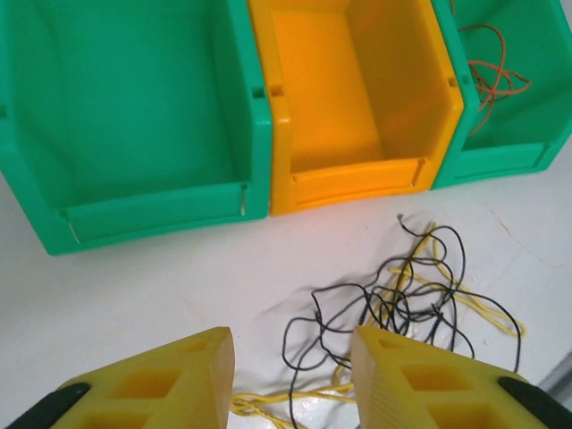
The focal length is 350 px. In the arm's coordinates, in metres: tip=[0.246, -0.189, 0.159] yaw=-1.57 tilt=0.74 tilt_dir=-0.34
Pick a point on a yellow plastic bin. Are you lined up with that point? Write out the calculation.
Yellow plastic bin: pixel (366, 102)
Where the gripper would land, going straight down: (228, 320)
Gap right in the image ≈ 0.106 m
Gap up in the image ≈ 0.167 m
Image right, in the arm's axes = (cos(yaw), sin(yaw)) = (cos(-1.57), sin(-1.57)) = (0.001, -1.000)
Image up, in the arm's axes = (-sin(yaw), cos(yaw)) = (1.000, 0.001)
Move = gap right × image right + gap up × image up = 0.106 × (0.001, -1.000) + 0.167 × (1.000, 0.001) = (0.167, -0.106) m
Goal = tip + move = (0.246, -0.189) + (0.167, -0.106) = (0.413, -0.295) m
Distance to move = √(0.167² + (-0.106)²) = 0.198 m
Lined up (within 0.02 m)? 0.198 ≥ 0.02, so no
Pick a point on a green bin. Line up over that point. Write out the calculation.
Green bin: pixel (136, 120)
Where the gripper would land, going straight down: (228, 320)
Gap right in the image ≈ -0.066 m
Gap up in the image ≈ 0.129 m
Image right, in the arm's axes = (cos(yaw), sin(yaw)) = (cos(-1.57), sin(-1.57)) = (0.001, -1.000)
Image up, in the arm's axes = (-sin(yaw), cos(yaw)) = (1.000, 0.001)
Move = gap right × image right + gap up × image up = -0.066 × (0.001, -1.000) + 0.129 × (1.000, 0.001) = (0.129, 0.066) m
Goal = tip + move = (0.246, -0.189) + (0.129, 0.066) = (0.375, -0.123) m
Distance to move = √(0.129² + 0.066²) = 0.145 m
Already lined up (within 0.02 m)? 0.145 ≥ 0.02, so no
